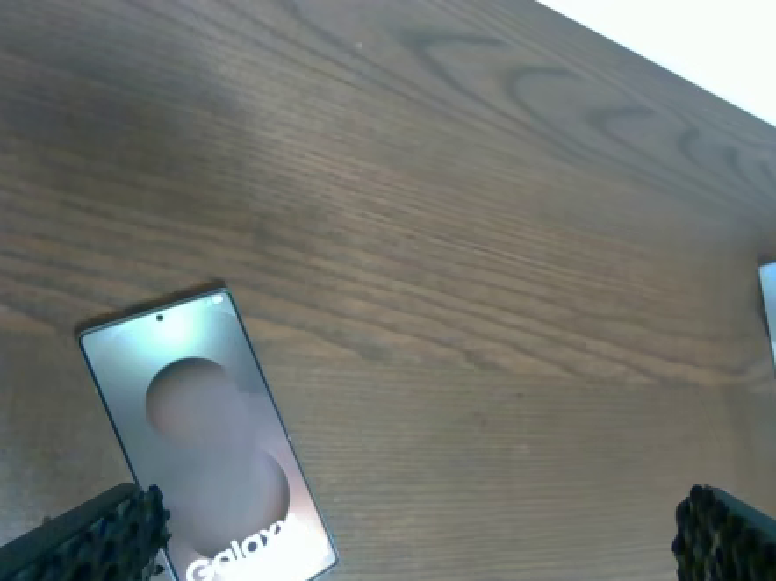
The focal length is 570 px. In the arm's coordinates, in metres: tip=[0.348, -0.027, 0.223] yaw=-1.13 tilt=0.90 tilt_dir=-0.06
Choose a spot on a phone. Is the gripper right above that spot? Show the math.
Phone: at (174, 365)
Where the gripper would land: (178, 499)
Gap right in the picture ≈ -0.010 m
Gap up in the picture ≈ 0.065 m
Picture right, in the arm's axes = (cos(yaw), sin(yaw)) = (cos(-1.13), sin(-1.13)) = (0.427, -0.904)
Picture up, in the arm's axes = (-sin(yaw), cos(yaw)) = (0.904, 0.427)
Move = gap right × picture right + gap up × picture up = -0.010 × (0.427, -0.904) + 0.065 × (0.904, 0.427) = (0.054, 0.037) m
New position = tip + move = (0.348, -0.027) + (0.054, 0.037) = (0.402, 0.010) m
Length of the move = √(0.054² + 0.037²) = 0.065 m
Lined up (within 0.02 m)? 0.065 ≥ 0.02, so no
